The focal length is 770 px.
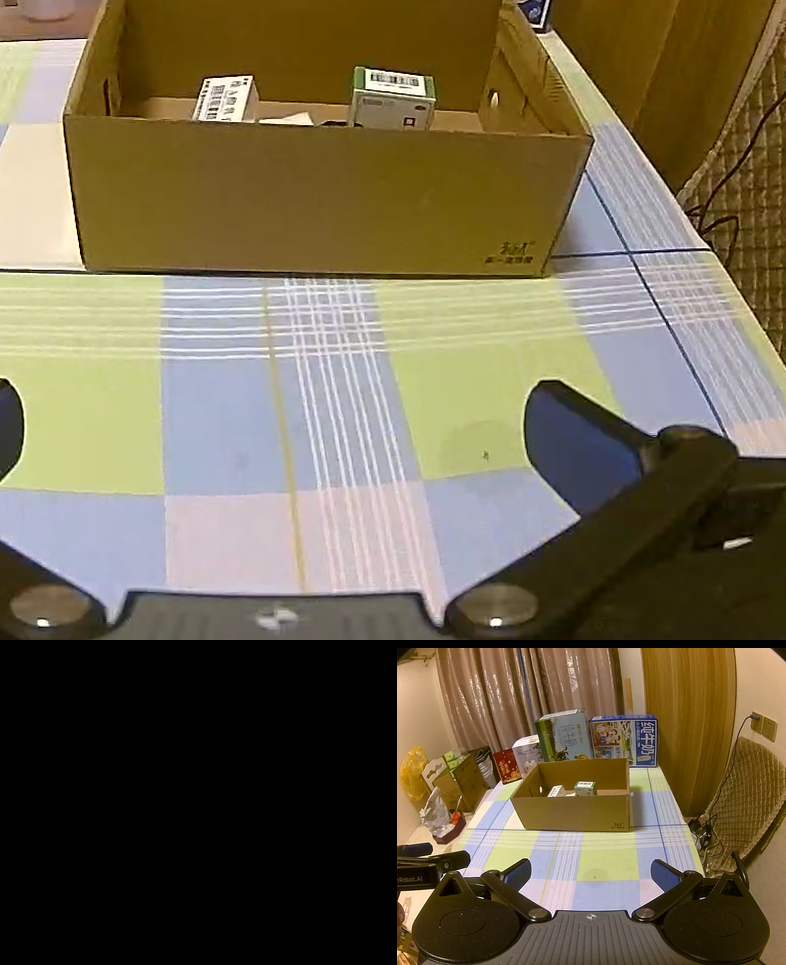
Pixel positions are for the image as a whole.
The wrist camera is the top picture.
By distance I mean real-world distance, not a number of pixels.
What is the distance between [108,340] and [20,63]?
1.148 feet

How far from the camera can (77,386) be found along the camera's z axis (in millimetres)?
432

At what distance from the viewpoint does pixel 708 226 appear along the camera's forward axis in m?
1.05

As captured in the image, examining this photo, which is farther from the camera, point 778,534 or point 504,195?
point 504,195

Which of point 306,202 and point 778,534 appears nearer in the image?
point 778,534

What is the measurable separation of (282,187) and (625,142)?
39.8 centimetres

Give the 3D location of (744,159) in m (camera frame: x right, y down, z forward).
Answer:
(0.523, -0.213, 1.022)

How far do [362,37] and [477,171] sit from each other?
0.21 m

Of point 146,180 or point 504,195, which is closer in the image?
point 146,180

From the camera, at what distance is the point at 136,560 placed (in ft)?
1.21

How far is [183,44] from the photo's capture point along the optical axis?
589 millimetres

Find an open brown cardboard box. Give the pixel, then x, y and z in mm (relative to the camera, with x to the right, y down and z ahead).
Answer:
(324,201), at (-42, -74, 474)

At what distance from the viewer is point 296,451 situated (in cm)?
43.6

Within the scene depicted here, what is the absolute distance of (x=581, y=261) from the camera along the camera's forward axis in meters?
0.59

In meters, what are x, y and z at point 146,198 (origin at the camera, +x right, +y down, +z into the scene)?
(-0.152, -0.074, 0.452)

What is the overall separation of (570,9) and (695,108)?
13.50 inches

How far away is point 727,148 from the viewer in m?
1.07

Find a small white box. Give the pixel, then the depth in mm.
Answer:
(225,97), 529 mm

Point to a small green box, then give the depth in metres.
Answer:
(392, 97), 0.492 metres

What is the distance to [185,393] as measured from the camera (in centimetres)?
44.7
